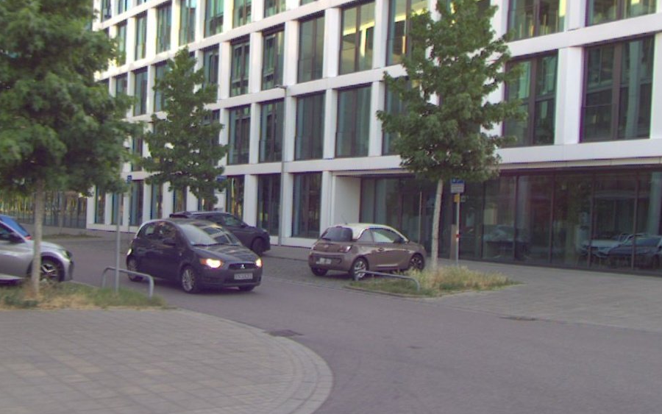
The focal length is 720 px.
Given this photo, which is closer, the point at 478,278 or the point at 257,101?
the point at 478,278

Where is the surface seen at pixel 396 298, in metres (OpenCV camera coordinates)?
(1.28, 1.80, 15.17)

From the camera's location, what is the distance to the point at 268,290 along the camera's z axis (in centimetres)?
1505

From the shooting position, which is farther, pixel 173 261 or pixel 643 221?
pixel 643 221

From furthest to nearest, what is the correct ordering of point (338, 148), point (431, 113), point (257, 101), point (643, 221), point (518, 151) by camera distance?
point (643, 221)
point (257, 101)
point (338, 148)
point (518, 151)
point (431, 113)

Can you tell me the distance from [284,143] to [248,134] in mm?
2801

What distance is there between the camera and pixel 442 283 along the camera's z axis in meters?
17.8

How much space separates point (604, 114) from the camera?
2388 centimetres

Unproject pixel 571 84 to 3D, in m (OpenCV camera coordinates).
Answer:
(7.24, -3.61, 24.42)

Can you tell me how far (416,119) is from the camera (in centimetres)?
1850

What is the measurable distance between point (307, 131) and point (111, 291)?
71.9 feet

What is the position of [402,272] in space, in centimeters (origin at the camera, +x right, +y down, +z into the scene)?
(173, 158, 1875)

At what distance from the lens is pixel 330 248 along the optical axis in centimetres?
2004

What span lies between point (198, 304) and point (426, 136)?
27.9 ft

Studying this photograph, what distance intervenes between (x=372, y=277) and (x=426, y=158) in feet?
10.6

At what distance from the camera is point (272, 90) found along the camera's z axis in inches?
1365

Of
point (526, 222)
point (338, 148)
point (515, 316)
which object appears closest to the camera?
point (515, 316)

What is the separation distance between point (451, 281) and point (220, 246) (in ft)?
19.5

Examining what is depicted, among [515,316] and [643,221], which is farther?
[643,221]

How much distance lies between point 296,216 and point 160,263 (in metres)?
19.0

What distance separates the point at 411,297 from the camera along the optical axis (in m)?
15.6

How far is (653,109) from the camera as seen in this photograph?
892 inches

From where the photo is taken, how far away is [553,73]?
24.7m
